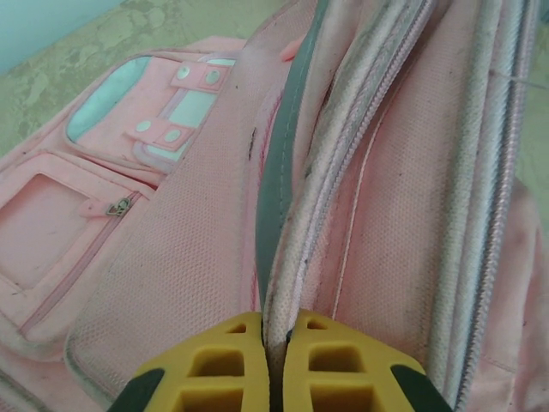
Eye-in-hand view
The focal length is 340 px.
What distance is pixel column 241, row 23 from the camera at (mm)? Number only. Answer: 449
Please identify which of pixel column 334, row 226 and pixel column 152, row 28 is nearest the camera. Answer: pixel column 334, row 226
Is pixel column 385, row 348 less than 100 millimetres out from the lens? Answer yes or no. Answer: Yes
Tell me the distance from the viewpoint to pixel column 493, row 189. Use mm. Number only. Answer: 83
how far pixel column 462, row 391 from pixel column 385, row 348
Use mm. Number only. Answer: 29
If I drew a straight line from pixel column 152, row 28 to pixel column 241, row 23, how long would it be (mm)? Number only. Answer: 119
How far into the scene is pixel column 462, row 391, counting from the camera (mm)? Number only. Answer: 79
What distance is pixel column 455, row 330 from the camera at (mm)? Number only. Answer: 80
